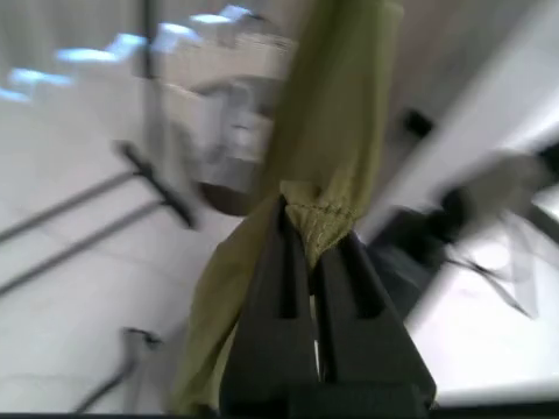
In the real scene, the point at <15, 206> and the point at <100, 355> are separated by 51.9 centimetres, point to point.
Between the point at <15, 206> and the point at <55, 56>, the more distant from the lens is the point at <55, 56>.
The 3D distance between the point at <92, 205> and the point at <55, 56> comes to 60.2 centimetres.
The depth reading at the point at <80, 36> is 137.6 centimetres.
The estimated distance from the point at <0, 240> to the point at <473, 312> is 148.3 centimetres.
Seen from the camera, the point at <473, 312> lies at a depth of 129.1 centimetres.
